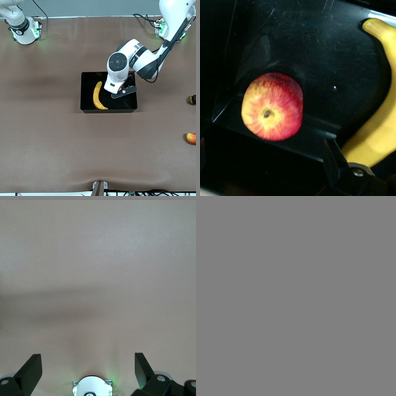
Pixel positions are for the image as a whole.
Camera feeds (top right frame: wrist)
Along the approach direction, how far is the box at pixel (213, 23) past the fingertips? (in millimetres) 61 mm.
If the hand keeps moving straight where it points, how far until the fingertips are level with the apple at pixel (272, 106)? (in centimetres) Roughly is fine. 4 cm.
